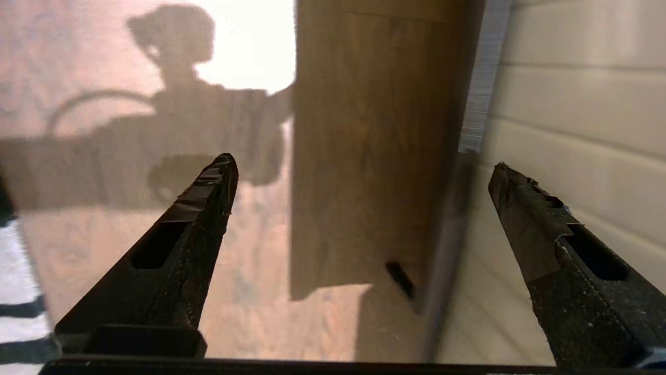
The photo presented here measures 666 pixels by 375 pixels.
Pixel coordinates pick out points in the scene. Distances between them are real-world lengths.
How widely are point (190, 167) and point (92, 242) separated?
0.15m

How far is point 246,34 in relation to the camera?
0.35m

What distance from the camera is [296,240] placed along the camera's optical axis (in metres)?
0.45

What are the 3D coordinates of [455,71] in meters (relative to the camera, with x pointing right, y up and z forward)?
(0.146, 0.143, 0.404)

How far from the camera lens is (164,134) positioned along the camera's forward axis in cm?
36.5

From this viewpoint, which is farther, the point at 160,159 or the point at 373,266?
the point at 373,266

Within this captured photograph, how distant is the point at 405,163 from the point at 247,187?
203mm

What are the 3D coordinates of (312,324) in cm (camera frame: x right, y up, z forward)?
(-3.3, -20.8, 51.5)

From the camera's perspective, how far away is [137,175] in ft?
1.23

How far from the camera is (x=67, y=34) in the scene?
31.4cm

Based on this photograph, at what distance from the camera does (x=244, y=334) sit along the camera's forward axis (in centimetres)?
49.3

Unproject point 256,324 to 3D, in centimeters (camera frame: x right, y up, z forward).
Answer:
(-11.4, -19.9, 49.1)

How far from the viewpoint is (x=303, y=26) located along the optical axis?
0.35 meters

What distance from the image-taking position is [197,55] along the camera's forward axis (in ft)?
1.13

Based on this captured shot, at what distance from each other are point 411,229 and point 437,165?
0.10 m

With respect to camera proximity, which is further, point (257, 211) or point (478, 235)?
point (257, 211)

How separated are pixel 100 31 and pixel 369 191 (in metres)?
0.34

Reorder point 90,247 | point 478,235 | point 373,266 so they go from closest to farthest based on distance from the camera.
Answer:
point 478,235 < point 90,247 < point 373,266

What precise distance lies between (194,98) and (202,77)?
24 millimetres

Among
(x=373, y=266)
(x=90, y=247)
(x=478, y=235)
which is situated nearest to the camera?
(x=478, y=235)

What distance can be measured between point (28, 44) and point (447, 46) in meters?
0.43

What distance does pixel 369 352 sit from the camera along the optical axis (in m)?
0.56

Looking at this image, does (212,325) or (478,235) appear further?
(212,325)
